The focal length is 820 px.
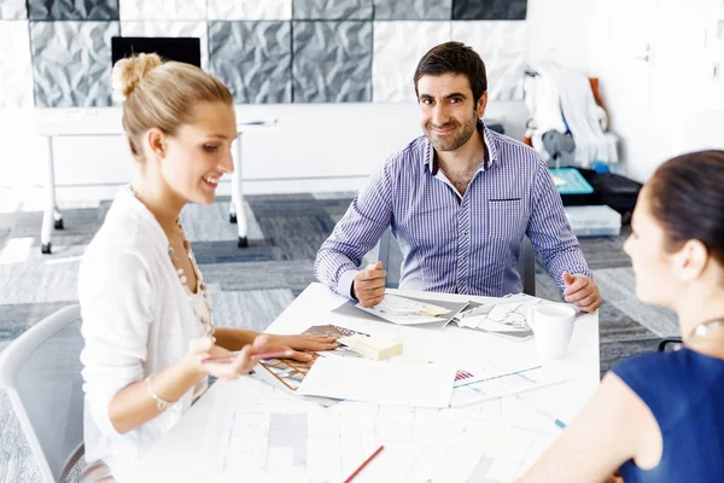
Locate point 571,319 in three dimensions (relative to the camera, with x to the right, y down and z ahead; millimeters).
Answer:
(422, 157, 1657)

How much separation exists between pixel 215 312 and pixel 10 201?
2637 millimetres

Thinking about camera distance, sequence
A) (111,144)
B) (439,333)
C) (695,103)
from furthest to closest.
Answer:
(111,144) > (695,103) > (439,333)

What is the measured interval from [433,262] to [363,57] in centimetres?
391

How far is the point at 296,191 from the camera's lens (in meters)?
6.27

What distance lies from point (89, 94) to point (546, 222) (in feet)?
13.9

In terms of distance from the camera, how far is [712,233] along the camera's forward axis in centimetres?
102

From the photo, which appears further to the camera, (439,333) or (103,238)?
(439,333)

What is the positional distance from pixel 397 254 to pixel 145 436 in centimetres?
122

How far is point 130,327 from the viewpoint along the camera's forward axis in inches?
55.0

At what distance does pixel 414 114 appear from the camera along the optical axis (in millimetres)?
6281

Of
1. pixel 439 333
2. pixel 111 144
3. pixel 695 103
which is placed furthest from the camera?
pixel 111 144

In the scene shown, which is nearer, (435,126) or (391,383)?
(391,383)

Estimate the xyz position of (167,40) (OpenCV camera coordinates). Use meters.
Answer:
(-1.16, -1.20, 4.89)

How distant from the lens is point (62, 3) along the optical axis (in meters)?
5.57

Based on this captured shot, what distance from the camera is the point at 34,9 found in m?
5.54

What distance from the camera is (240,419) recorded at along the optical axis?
1.39 meters

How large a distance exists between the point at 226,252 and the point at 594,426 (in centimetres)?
391

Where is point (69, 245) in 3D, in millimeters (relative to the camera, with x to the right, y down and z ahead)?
(-1733, 25, 4863)

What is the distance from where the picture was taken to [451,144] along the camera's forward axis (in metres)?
2.37

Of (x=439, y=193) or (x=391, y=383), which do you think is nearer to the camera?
(x=391, y=383)

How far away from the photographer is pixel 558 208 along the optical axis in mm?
2393

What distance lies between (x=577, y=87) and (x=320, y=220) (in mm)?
2072
